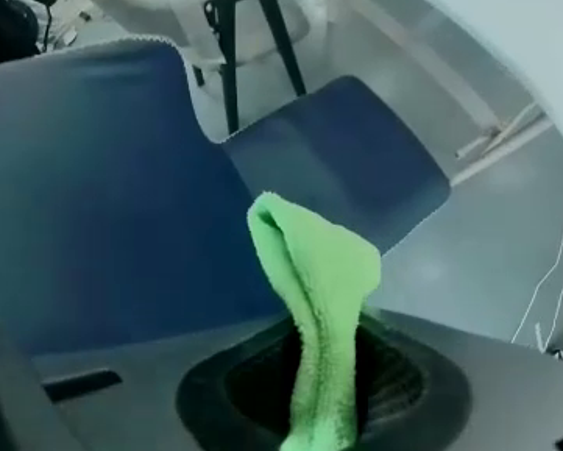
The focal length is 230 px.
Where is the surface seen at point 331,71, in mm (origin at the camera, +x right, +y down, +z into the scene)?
(211, -718, 931)

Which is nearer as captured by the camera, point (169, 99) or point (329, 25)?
point (169, 99)

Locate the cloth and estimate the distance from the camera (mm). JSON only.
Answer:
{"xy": [314, 295], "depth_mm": 98}

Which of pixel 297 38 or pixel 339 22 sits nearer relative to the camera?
pixel 297 38

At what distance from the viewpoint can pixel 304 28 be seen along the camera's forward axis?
491mm

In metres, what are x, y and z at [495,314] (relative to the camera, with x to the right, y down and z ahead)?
(0.854, 0.411, 0.716)

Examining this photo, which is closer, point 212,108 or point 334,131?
point 334,131

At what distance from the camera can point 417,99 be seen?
2.875 ft

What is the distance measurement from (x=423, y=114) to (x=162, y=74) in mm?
1049

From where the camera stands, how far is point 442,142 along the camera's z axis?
83.3 cm

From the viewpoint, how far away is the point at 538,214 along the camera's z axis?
720 millimetres

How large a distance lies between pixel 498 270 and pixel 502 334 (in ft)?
0.93

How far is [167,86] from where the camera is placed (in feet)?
0.89

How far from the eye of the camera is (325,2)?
1001 millimetres

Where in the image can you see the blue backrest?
(83, 216)

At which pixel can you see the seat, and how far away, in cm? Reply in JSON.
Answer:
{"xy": [332, 170], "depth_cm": 43.5}

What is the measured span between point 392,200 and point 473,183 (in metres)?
0.73

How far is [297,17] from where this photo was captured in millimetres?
481

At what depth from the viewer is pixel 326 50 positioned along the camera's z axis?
3.127ft

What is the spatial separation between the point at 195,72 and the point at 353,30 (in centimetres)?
85.4
